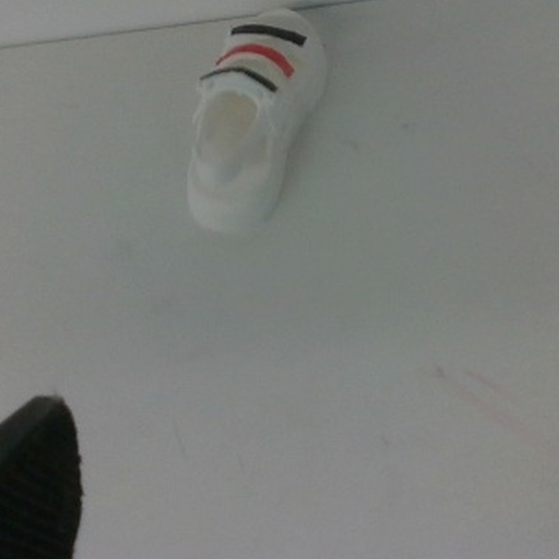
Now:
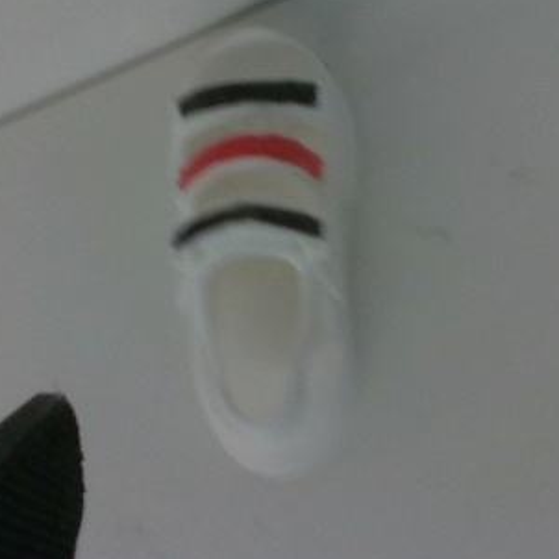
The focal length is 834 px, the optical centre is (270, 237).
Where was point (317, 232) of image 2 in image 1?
[274, 90]
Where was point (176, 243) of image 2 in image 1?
[202, 78]
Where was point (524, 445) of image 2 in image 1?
[354, 260]
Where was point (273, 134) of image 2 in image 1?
[273, 49]
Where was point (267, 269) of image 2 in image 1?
[244, 107]
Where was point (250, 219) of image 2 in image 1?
[243, 73]
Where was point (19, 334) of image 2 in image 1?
[110, 139]
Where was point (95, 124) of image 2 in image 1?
[192, 48]
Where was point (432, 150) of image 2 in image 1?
[366, 105]
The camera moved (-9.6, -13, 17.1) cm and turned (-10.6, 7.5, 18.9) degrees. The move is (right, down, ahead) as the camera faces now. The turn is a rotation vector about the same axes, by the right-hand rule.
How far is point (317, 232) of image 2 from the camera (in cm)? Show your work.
Same point in image 1: (274, 90)
Lens distortion: small
Without the rotation = (274, 90) rotated by (10.6, -7.5, -18.9) degrees = (86, -51)
Parallax in y = -51 - 232 = -283 px
Pixels from centre = -51 - 237 = -288 px
Depth = (focal length * move down - pixels from centre * move ahead) / parallax = (834 * (-13) - (-288) * 17.1) / (-283) = (-10842 - (-4924.8)) / (-283) = -5917.2 / (-283) = 20.9 cm
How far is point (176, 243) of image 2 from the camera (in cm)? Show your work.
Same point in image 1: (202, 78)
Lens distortion: small
Without the rotation = (202, 78) rotated by (10.6, -7.5, -18.9) degrees = (7, -40)
Parallax in y = -40 - 243 = -283 px
Pixels from centre = -40 - 237 = -277 px
Depth = (focal length * move down - pixels from centre * move ahead) / parallax = (834 * (-13) - (-277) * 17.1) / (-283) = (-10842 - (-4736.7)) / (-283) = -6105.3 / (-283) = 21.6 cm
